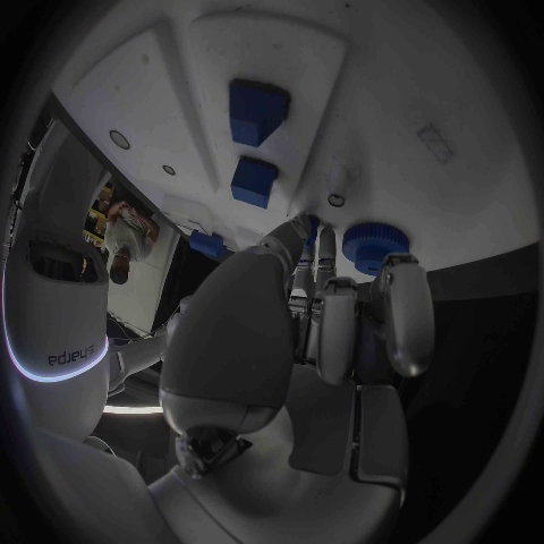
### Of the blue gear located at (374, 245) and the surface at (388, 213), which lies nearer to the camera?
Looks like the surface at (388, 213).

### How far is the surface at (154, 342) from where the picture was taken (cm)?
About 46.2 centimeters.

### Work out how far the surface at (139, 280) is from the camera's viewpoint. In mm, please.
The surface at (139, 280) sits about 1208 millimeters away.

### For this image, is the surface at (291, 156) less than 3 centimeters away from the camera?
no

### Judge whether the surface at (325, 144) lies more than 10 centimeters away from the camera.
no

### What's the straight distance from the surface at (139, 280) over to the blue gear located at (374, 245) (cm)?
Roughly 180.3 centimeters in a straight line.

